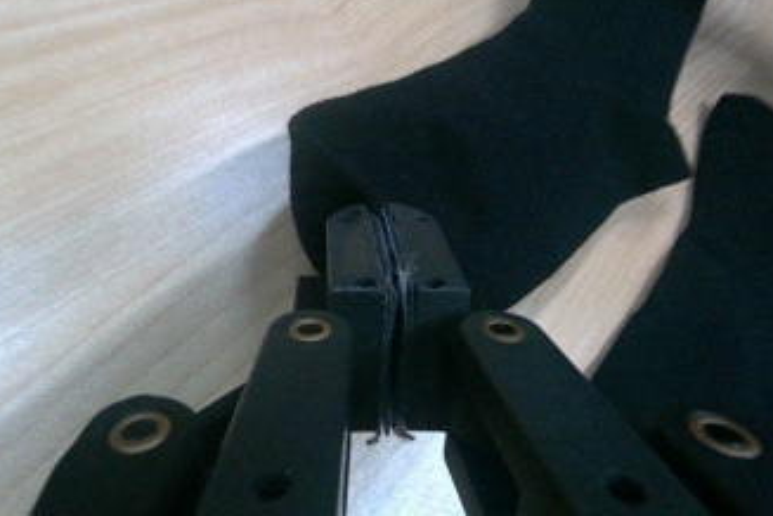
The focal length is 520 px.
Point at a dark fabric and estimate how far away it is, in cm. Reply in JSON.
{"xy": [518, 138], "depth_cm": 19.2}
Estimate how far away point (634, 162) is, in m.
0.211
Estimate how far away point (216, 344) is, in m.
0.130
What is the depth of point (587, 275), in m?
0.179
